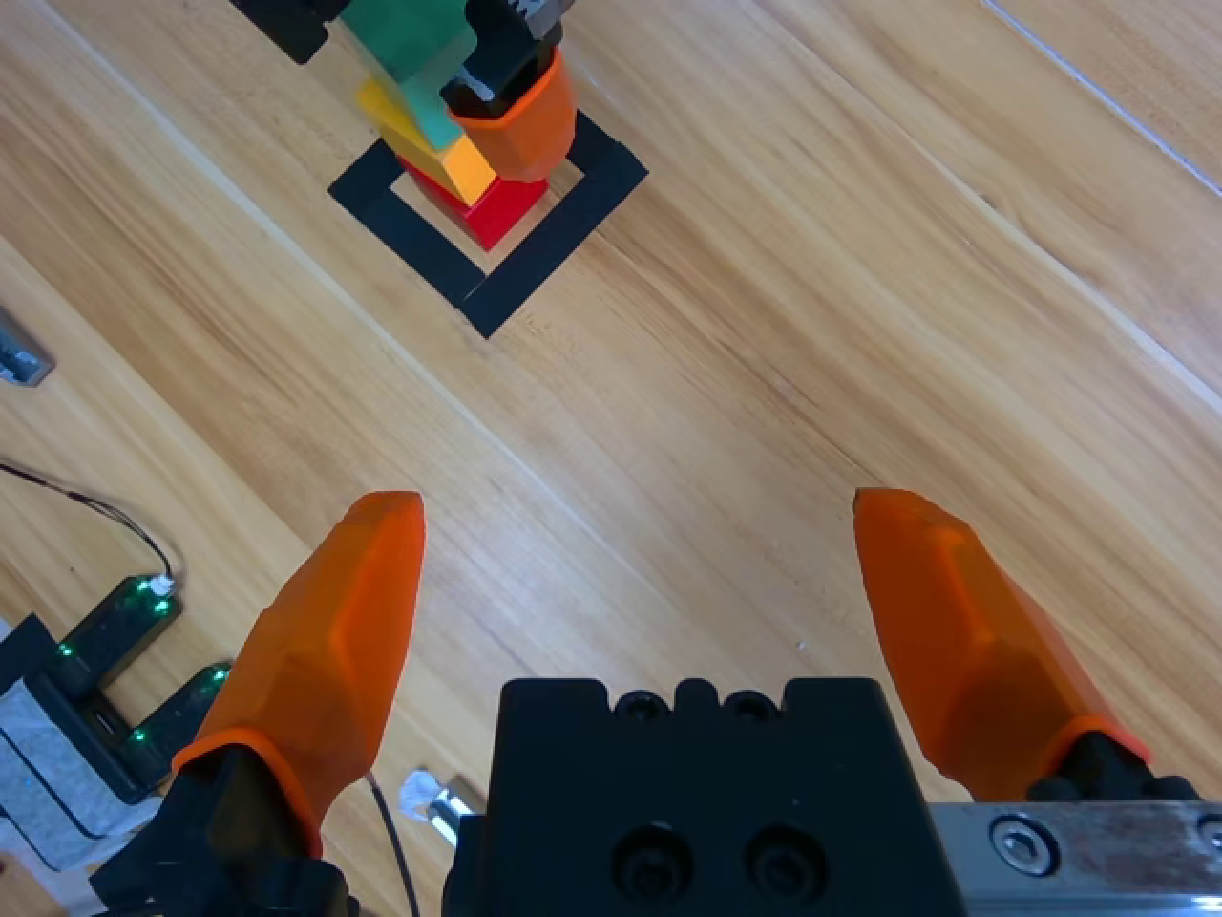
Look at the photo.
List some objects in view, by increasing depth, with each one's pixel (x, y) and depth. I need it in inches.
- yellow block: [461, 169]; 10.4 in
- red block: [497, 211]; 12.1 in

